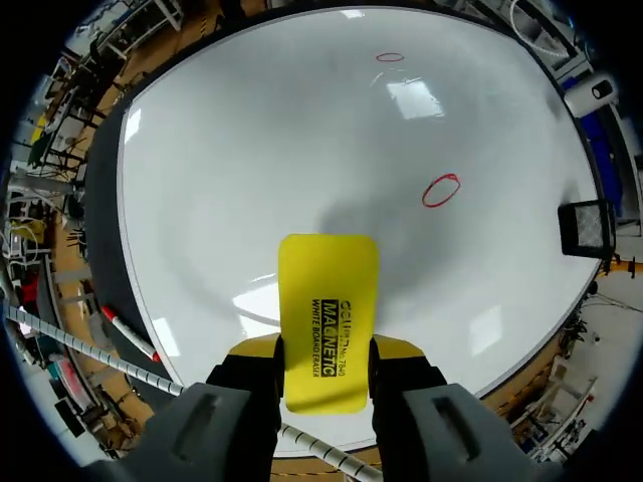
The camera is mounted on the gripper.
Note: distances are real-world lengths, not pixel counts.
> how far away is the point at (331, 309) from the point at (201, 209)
15.6cm.
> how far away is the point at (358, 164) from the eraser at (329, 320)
12.9cm.
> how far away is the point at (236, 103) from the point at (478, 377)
40.8cm.
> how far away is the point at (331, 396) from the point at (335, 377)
1.3cm.
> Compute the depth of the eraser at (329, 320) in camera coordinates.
9.3cm.
